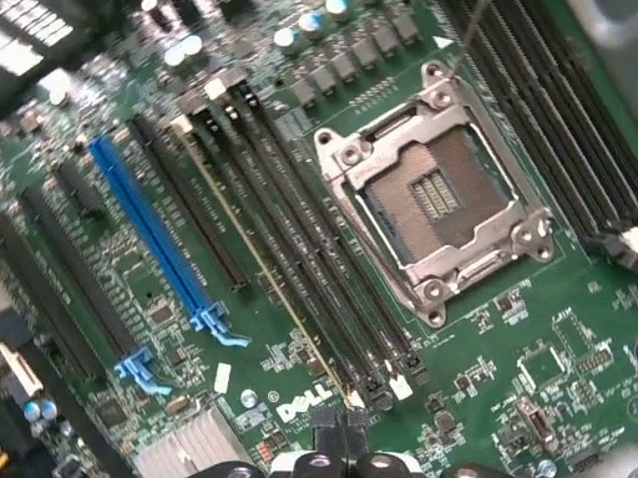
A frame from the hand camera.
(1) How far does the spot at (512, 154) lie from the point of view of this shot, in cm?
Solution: Around 22.0 centimeters.
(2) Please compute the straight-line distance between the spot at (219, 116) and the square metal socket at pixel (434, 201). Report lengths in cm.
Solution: Around 10.3 centimeters.
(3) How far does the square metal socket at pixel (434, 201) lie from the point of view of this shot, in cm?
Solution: Around 22.0 centimeters.
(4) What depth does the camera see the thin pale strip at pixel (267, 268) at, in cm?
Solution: Around 22.3 centimeters.
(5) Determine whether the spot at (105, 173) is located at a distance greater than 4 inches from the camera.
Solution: Yes.
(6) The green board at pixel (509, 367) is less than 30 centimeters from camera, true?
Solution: Yes.
